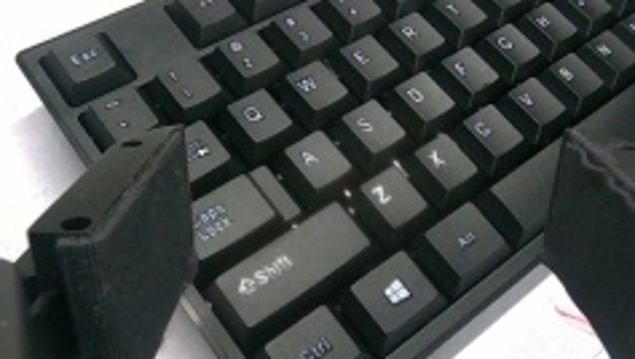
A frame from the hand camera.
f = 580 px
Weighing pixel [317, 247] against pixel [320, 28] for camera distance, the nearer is pixel [317, 247].
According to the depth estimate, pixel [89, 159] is 14.5 centimeters from the camera.
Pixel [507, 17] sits 18.8 centimeters from the camera.
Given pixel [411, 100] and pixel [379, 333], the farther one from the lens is pixel [411, 100].
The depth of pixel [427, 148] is 15.4 centimeters.
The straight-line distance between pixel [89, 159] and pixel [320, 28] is 7.4 centimeters.
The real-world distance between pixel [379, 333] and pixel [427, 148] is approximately 5.2 centimeters.
